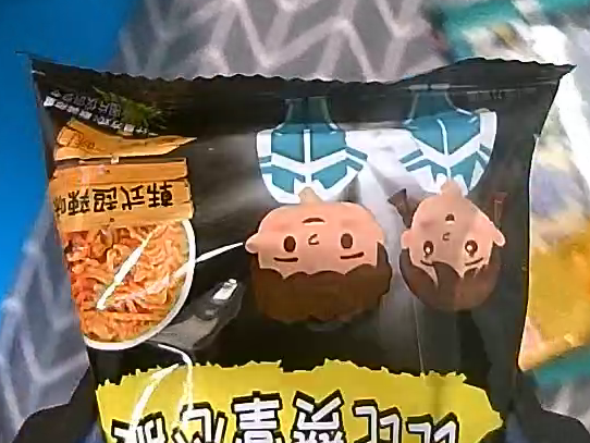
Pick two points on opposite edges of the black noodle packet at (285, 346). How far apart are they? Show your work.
True size: about 6.3 cm
Opposite edges: (85, 337), (517, 357)
Size in pixels = sqrt((517 - 85)^2 + (357 - 337)^2) = 432 px
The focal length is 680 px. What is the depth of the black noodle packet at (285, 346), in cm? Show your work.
Depth = focal length * true size / size in pixels = 680 * 6.3 / 432 = 9.9 cm
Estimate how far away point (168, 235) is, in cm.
9.6
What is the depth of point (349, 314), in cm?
9.4
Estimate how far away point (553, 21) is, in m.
0.25
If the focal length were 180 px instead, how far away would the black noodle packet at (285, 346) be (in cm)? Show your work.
Depth = focal length * true size / size in pixels = 180 * 6.3 / 432 = 2.6 cm
